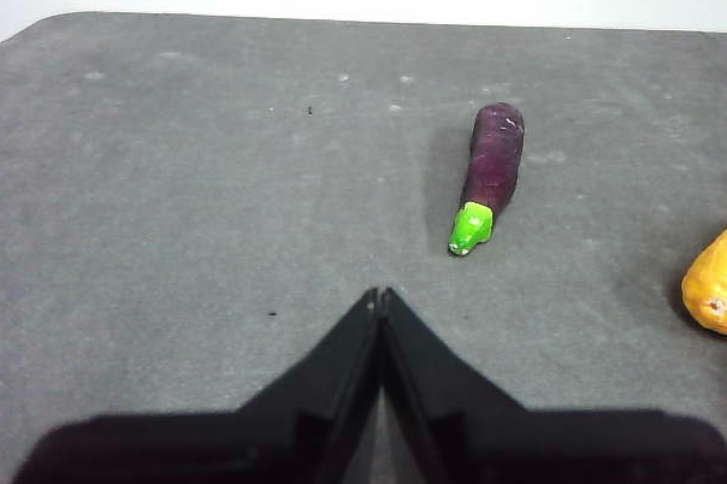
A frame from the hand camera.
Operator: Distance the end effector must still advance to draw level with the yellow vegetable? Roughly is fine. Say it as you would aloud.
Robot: Twelve centimetres
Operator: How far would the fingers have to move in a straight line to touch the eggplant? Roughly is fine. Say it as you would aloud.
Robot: Twenty-three centimetres
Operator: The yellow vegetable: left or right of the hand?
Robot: Right
